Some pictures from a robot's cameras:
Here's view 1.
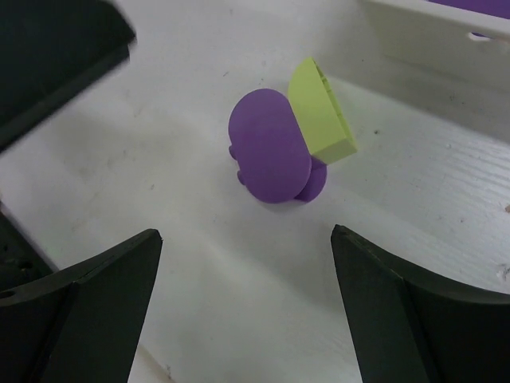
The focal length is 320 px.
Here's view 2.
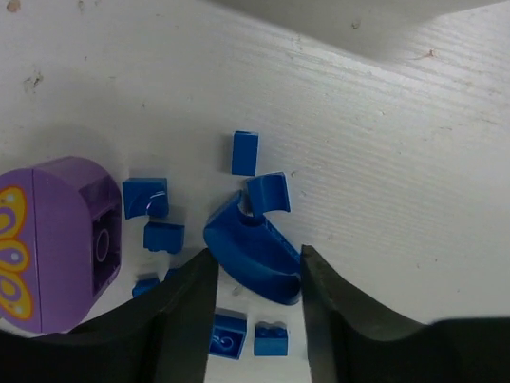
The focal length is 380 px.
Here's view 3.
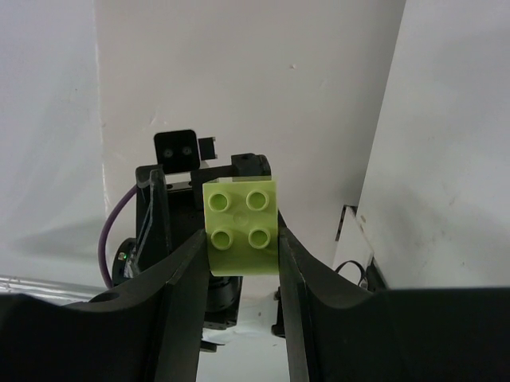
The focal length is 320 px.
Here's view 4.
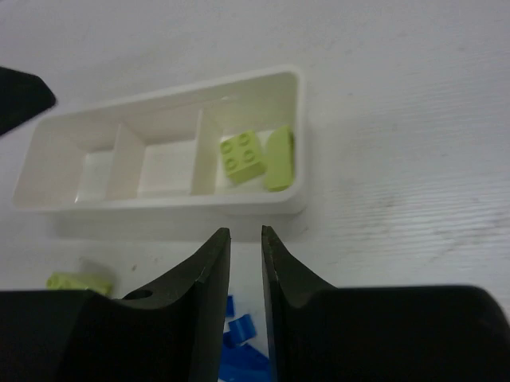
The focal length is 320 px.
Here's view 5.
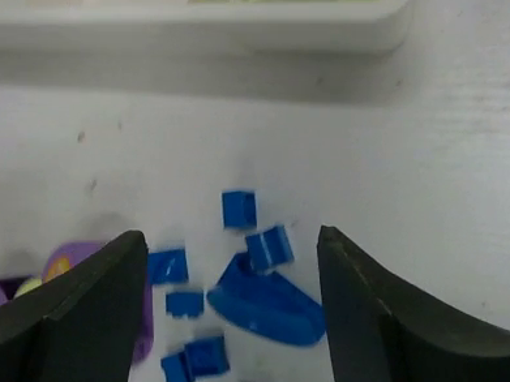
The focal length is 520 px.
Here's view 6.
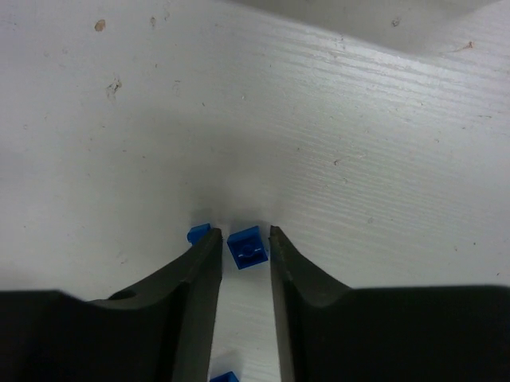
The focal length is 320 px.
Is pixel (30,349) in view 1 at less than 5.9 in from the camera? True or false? True
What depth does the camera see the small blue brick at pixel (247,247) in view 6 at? 6.1 in
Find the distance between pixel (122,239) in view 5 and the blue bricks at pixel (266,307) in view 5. 3.3 in
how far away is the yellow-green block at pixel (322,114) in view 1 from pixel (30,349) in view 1 5.4 in
